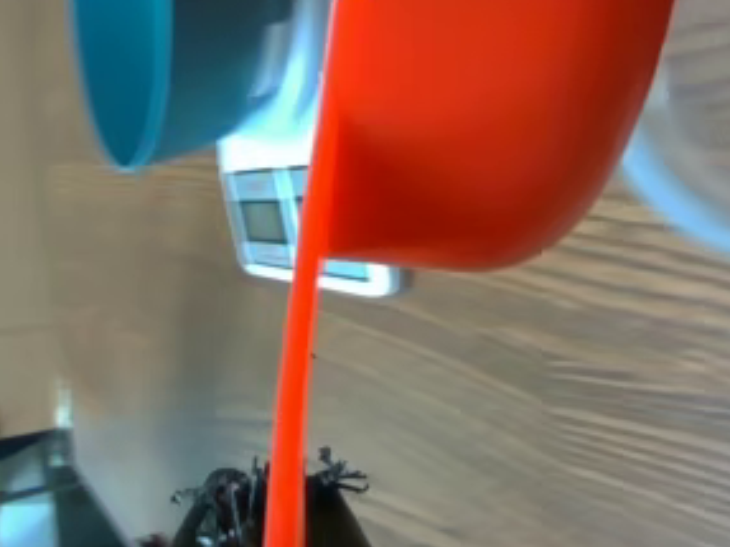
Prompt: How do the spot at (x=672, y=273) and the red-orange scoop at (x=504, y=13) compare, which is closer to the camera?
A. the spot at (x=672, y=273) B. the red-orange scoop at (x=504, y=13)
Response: B

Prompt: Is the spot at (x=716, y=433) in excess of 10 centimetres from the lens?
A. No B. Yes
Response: B

